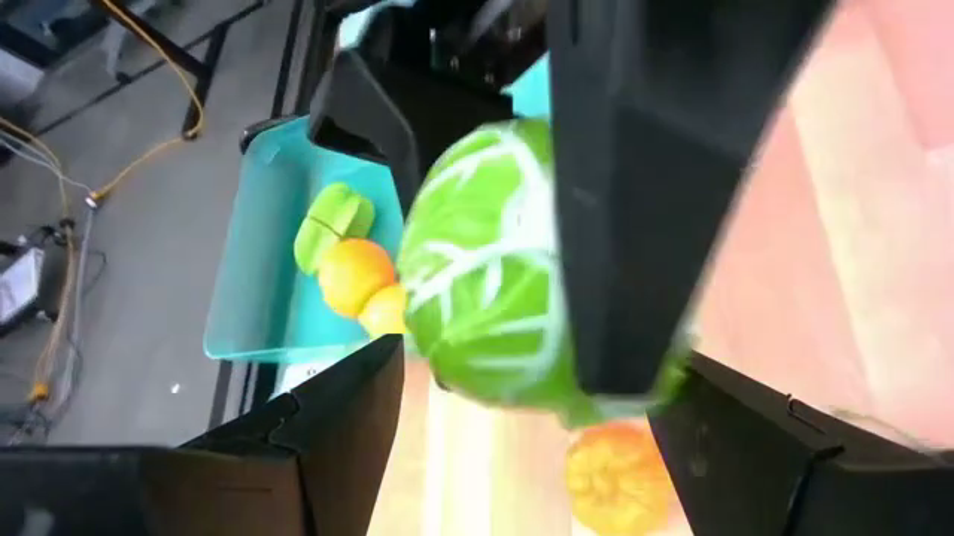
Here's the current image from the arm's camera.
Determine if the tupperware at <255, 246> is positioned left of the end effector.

Yes

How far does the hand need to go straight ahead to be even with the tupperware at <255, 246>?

Roughly 265 millimetres

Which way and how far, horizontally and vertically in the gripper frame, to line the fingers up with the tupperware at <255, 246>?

Left 188 millimetres and down 54 millimetres

